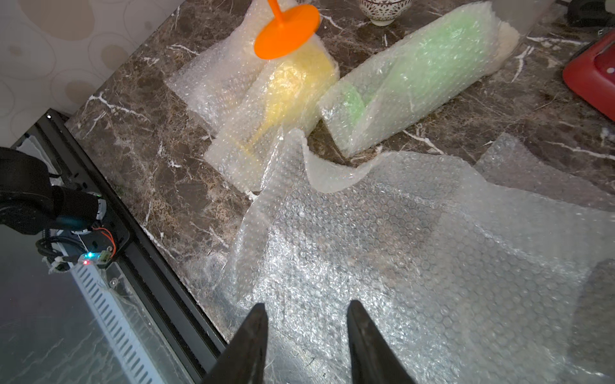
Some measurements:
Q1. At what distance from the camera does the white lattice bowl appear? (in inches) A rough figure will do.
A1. 14

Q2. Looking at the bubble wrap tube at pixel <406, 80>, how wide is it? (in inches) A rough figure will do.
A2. 4

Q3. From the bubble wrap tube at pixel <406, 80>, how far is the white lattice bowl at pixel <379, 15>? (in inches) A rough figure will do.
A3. 6

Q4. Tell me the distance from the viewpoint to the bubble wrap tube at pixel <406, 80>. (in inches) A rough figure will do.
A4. 11

